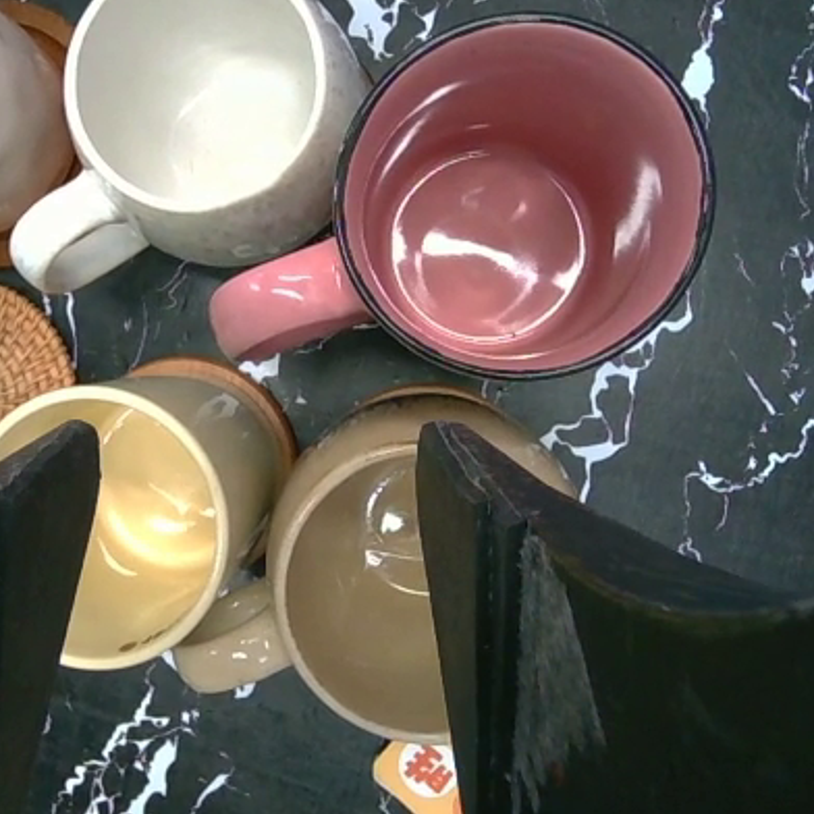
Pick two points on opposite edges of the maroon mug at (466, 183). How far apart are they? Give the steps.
Physical size ≈ 8.1 cm
Opposite edges: (453, 368), (479, 22)
Size in pixels = √((479 − 453)² + (368 − 22)²) = 347 px
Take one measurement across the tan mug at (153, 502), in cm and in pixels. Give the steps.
Physical size ≈ 7.0 cm
Opposite edges: (95, 385), (207, 610)
Size in pixels = √((207 − 95)² + (610 − 385)²) = 251 px
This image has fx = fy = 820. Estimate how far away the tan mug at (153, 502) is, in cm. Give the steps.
Distance = focal length × physical size / size in pixels = 820 × 7.0 / 251 = 22.9 cm
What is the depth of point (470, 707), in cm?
11.0
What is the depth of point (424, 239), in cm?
30.8
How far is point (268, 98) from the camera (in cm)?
30.8
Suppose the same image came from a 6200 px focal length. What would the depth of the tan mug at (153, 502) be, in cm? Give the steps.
Distance = focal length × physical size / size in pixels = 6200 × 7.0 / 251 = 172.9 cm
